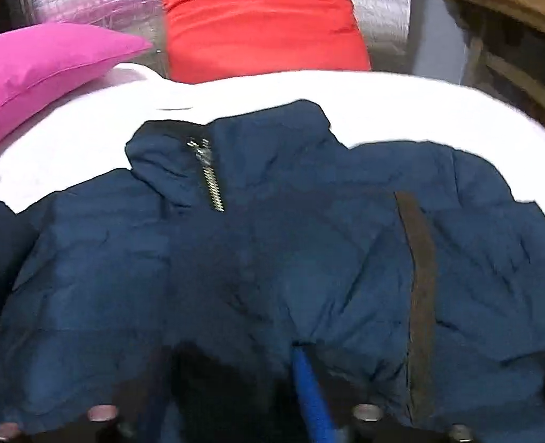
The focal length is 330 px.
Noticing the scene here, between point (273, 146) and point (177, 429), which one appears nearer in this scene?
point (177, 429)

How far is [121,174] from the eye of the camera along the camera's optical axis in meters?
0.251

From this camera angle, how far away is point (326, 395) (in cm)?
8.4

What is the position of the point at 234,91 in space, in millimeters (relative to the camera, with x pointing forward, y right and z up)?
(435, -49, 185)

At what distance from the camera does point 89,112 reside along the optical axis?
35.9cm

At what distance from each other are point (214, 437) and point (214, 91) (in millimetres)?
431

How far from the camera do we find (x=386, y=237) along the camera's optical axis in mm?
178

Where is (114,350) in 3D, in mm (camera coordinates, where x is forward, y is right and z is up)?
(163, -91, -73)

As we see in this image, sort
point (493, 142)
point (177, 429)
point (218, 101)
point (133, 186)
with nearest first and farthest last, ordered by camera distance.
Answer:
point (177, 429) < point (133, 186) < point (493, 142) < point (218, 101)

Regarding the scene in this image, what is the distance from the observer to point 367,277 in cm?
16.2

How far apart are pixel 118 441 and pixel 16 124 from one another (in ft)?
1.405

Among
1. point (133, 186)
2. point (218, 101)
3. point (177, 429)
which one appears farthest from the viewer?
point (218, 101)

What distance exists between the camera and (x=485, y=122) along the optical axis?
375 mm

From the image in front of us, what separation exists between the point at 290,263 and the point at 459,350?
0.362ft

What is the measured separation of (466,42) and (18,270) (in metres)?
1.070

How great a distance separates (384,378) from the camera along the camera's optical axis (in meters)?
0.143

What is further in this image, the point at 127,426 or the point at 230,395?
the point at 230,395

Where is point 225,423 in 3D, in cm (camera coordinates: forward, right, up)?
(12.3, -1.9, -8.8)

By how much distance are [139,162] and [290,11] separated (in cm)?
49.9

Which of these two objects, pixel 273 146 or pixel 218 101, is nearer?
pixel 273 146

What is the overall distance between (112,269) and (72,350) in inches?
2.46

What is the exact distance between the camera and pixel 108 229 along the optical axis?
0.223 m

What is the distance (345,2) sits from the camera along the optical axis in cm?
55.3
